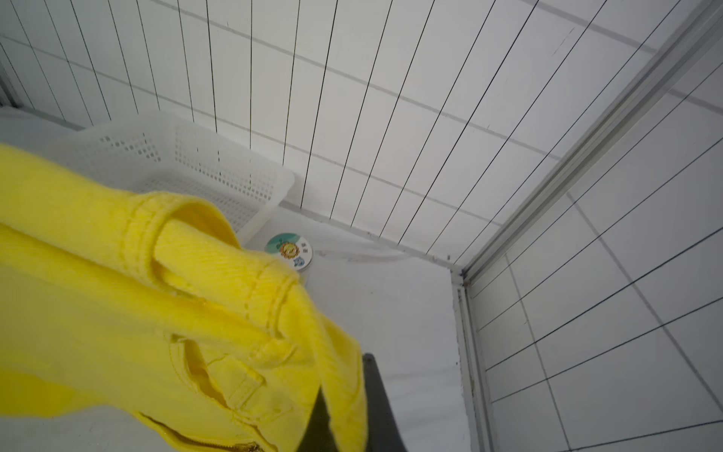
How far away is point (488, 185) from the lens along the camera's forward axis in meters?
0.513

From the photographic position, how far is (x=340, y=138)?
0.509m

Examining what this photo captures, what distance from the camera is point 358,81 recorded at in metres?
0.440

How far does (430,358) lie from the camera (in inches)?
17.83

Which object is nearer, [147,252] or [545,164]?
[147,252]

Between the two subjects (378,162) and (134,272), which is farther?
(378,162)

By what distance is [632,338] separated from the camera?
0.301 meters

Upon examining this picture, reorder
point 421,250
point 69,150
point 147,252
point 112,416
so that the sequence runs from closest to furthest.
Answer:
point 147,252, point 112,416, point 69,150, point 421,250

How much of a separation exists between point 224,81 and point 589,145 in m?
0.648

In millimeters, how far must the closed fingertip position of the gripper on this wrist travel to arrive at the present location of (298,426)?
67

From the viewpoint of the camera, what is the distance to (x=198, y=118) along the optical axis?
54.0cm

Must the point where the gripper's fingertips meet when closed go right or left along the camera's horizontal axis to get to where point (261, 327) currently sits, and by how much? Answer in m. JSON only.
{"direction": "left", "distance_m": 0.027}

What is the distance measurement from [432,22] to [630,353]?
48.1 centimetres

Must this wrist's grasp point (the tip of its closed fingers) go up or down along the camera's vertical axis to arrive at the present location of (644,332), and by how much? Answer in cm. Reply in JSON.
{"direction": "down", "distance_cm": 6.7}

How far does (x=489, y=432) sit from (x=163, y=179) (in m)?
0.791

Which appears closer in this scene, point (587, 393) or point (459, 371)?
point (587, 393)

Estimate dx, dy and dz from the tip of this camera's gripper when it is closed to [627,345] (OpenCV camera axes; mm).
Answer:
(337, 86, 210)

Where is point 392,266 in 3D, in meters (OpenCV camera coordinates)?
(0.094, 0.089, 0.571)

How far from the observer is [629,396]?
28.7cm

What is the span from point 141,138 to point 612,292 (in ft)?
2.776

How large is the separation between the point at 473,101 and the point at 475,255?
1.155 ft

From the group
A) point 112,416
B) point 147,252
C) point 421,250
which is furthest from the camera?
point 421,250

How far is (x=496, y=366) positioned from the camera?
49.3cm

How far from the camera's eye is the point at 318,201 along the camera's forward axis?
619 millimetres

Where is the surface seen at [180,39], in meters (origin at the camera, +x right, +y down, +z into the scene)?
(-0.304, -0.311, 0.450)

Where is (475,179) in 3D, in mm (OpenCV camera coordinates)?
(253, -86, 509)

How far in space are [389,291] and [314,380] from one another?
0.456 meters
